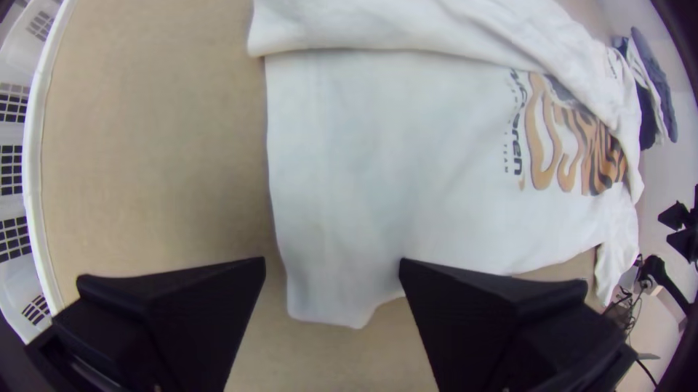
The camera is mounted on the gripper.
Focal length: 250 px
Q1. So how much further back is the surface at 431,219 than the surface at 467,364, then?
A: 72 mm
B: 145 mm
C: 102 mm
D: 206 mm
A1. A

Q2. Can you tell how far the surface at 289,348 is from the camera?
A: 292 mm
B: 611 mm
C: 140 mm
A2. C

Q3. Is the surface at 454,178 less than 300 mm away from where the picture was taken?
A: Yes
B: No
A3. A

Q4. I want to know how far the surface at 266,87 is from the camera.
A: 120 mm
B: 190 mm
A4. A

